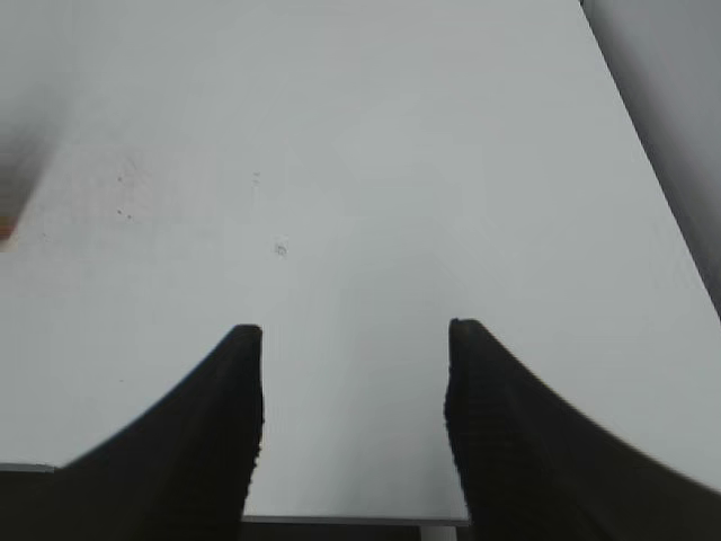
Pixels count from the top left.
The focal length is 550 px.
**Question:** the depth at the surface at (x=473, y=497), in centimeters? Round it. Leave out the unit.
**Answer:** 10

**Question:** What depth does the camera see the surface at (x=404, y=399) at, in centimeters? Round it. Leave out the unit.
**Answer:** 35

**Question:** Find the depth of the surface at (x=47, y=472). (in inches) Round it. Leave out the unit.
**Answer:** 13

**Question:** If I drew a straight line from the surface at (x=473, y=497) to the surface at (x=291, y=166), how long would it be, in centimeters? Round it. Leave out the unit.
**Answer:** 40

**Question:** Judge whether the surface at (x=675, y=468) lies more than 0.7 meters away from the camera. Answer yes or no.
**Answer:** No.

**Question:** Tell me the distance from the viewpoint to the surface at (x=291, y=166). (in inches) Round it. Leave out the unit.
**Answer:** 19

